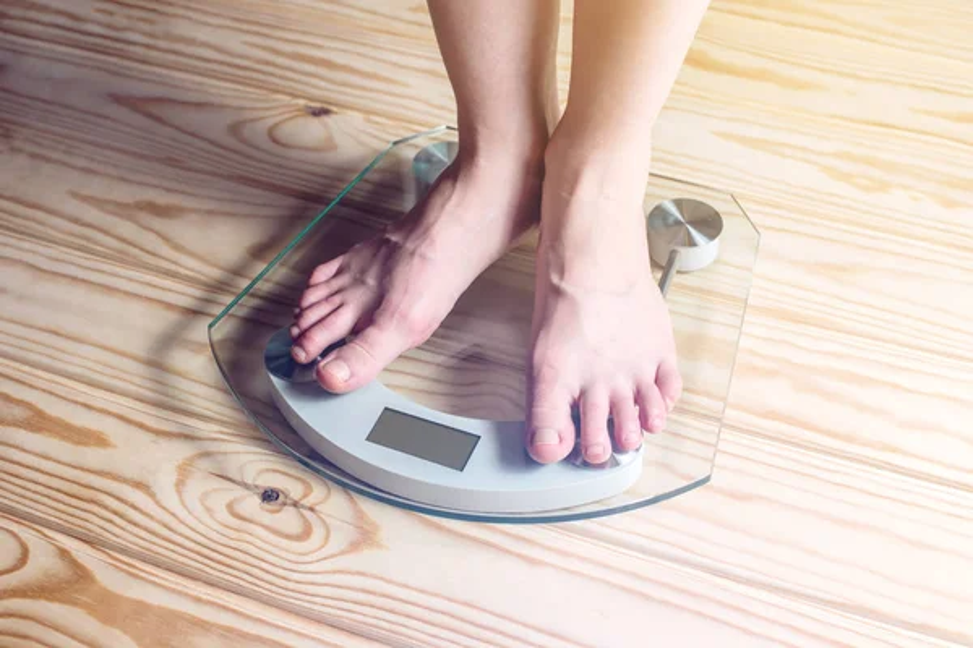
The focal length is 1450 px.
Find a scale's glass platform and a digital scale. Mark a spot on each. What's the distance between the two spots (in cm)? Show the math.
Scale's glass platform: pixel (497, 336), depth: about 94.9 cm
Digital scale: pixel (454, 439), depth: about 88.5 cm
Difference across the image: about 6.8 cm
Depth difference = 94.9 - 88.5 = 6.4 cm
Straight-line distance = sqrt(difference across the image^2 + depth difference^2) = sqrt(6.8^2 + 6.4^2) = 9.3 cm
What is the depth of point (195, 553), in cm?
88.3
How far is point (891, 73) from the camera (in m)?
1.23
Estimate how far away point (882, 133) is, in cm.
116.2
